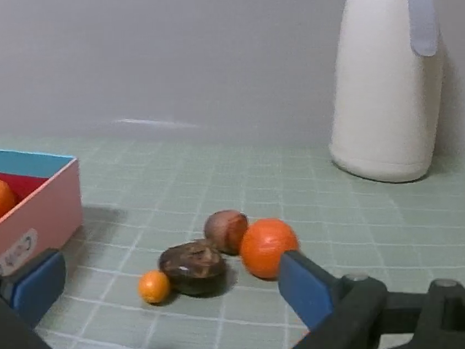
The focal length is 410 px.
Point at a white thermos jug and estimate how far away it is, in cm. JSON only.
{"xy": [387, 81], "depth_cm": 36.8}
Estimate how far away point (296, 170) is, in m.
0.447
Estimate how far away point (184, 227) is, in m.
0.327
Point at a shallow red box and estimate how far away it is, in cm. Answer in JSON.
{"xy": [51, 214], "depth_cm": 27.1}
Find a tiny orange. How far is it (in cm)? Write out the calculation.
Location: (154, 286)
Opposite edges: (154, 269), (154, 305)
Apparent span = 305 - 269 = 36 px
Real span: about 2.1 cm
Distance = focal length * real span / apparent span = 410 * 2.1 / 36 = 23.9 cm
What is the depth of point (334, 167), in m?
0.450
